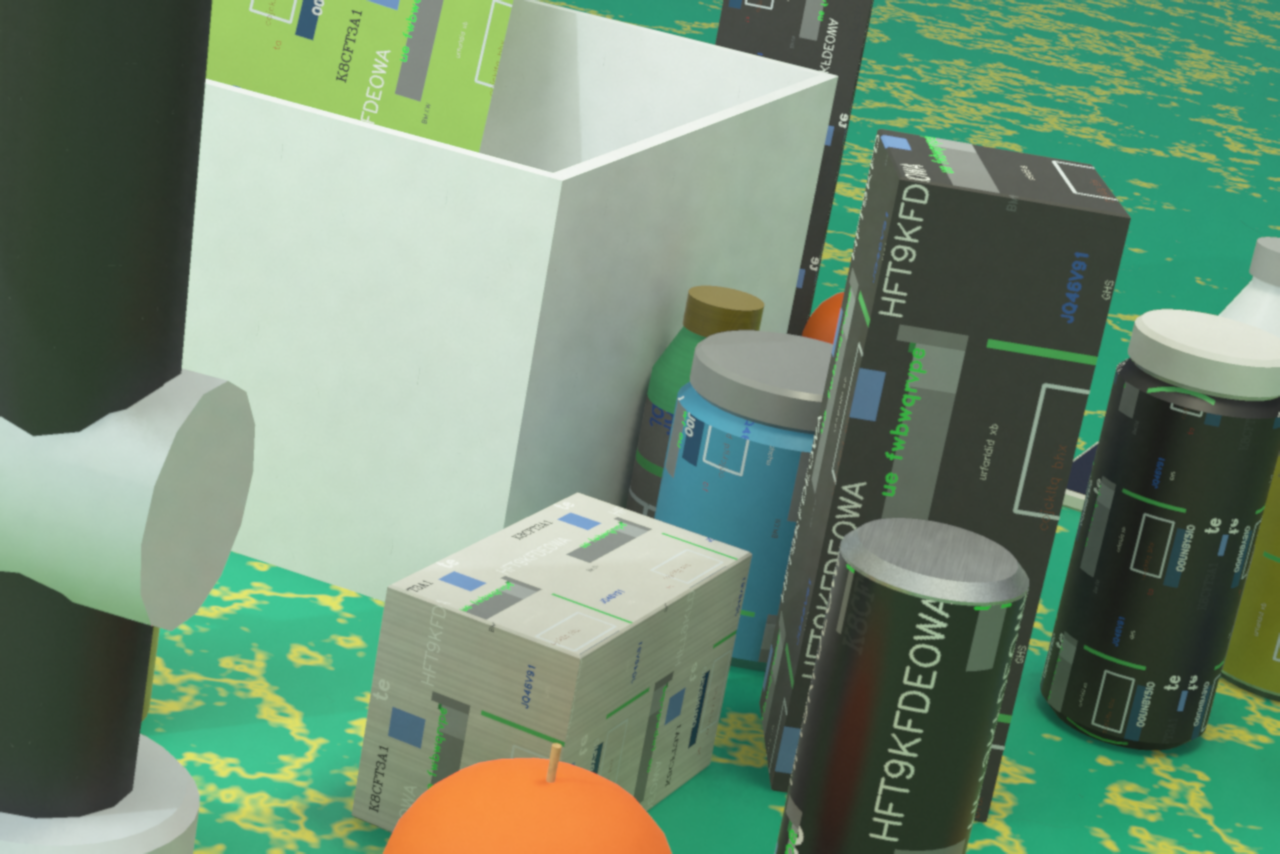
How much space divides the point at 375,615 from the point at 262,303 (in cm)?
12.0

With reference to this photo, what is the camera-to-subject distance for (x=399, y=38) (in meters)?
1.173

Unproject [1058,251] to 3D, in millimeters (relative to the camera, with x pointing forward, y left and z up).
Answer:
(844, -129, 54)

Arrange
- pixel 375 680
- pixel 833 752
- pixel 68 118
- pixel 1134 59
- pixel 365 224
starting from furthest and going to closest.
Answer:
pixel 1134 59, pixel 365 224, pixel 375 680, pixel 833 752, pixel 68 118

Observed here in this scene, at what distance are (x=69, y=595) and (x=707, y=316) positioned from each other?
391 millimetres

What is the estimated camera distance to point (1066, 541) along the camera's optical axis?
118.9 cm

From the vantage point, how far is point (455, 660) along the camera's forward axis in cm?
80.4

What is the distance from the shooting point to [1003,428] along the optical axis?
86.3cm

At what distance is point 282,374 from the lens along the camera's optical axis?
0.990m

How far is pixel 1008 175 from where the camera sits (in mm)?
865

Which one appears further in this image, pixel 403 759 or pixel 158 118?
pixel 403 759

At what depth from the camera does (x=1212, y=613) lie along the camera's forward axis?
3.180 feet

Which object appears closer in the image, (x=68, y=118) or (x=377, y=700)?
(x=68, y=118)

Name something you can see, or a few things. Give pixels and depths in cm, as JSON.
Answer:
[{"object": "jar", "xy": [1166, 531], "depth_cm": 95.6}]

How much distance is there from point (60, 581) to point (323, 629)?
0.872 feet

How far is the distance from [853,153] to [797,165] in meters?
0.696

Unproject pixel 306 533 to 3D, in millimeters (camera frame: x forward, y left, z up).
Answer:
(1002, 122, -39)

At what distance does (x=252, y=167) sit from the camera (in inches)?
38.35
